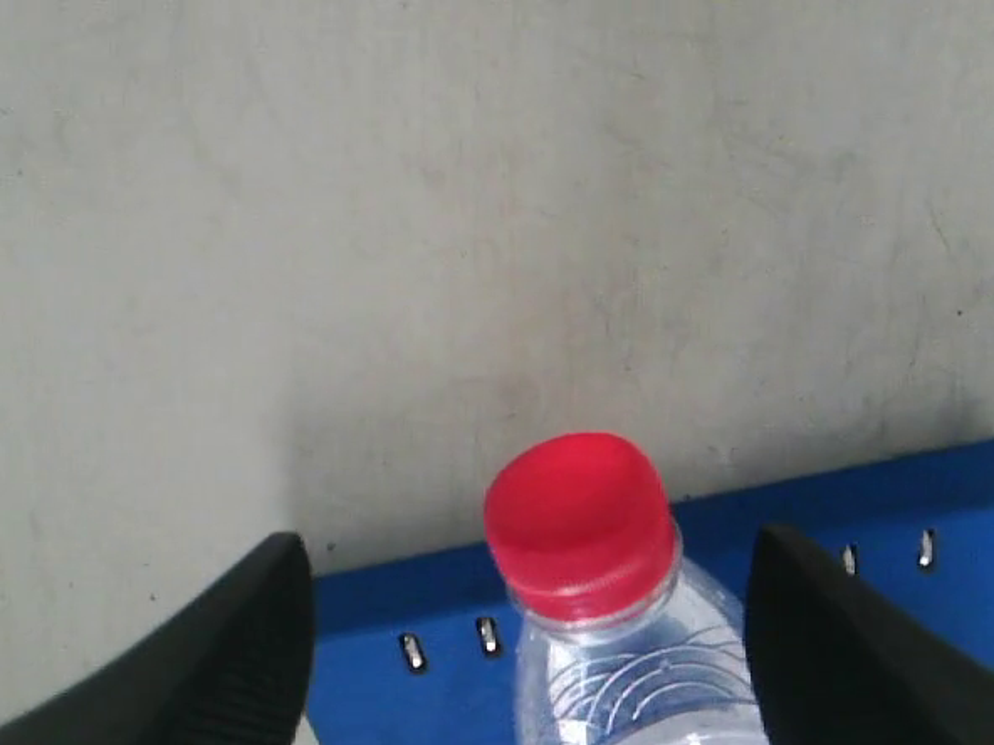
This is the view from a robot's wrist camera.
closest to fingertips between the bottle seen at (635, 705) and the blue cover seen at (408, 739): The bottle.
